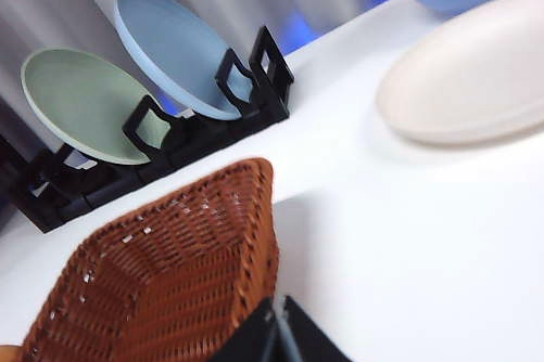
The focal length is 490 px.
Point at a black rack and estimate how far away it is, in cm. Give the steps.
Location: (55, 192)
Endpoints: (135, 106), (172, 171)
Apparent size = √((172 − 135)² + (171 − 106)²) = 75 px
Physical size ≈ 10.2 cm
Depth = focal length × physical size / apparent size = 490 × 10.2 / 75 = 66.6 cm
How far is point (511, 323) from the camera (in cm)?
24.2
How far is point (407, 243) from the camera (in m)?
0.32
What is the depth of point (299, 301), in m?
0.33
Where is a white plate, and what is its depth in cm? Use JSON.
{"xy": [528, 54], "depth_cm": 40.4}
